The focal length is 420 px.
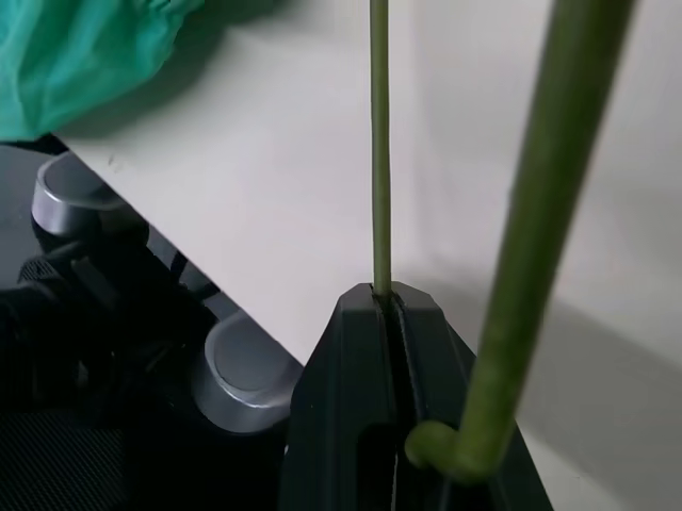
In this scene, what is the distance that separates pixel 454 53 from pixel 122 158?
13.2 cm

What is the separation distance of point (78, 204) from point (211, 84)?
0.256m

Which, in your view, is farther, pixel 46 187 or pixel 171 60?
pixel 46 187

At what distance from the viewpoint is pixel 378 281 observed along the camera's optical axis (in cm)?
9.5

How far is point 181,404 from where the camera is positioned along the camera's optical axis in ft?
0.945

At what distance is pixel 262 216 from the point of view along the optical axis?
0.142 meters

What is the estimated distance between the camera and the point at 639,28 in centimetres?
8.8

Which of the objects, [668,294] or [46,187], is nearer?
[668,294]

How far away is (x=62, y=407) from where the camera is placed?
0.267m

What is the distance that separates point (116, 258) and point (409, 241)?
26.3 centimetres

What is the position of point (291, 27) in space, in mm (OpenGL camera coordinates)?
(-13, 69, -125)

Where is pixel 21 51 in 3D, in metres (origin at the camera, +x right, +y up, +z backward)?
(-0.096, 0.063, -0.128)

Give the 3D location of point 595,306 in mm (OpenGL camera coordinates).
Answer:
(62, -12, -100)

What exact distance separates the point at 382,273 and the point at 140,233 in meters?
0.331

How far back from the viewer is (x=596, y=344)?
0.331ft

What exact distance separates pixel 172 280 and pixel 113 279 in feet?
0.166

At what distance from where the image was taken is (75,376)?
0.265 meters

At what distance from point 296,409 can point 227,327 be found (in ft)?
0.798

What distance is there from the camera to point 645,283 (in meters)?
0.094

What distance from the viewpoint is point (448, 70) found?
10.6 centimetres

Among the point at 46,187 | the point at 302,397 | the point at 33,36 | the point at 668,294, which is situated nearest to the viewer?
the point at 302,397

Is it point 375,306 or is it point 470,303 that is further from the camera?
point 470,303

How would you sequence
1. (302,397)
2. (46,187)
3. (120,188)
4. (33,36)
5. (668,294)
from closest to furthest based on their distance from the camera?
(302,397) < (668,294) < (33,36) < (120,188) < (46,187)
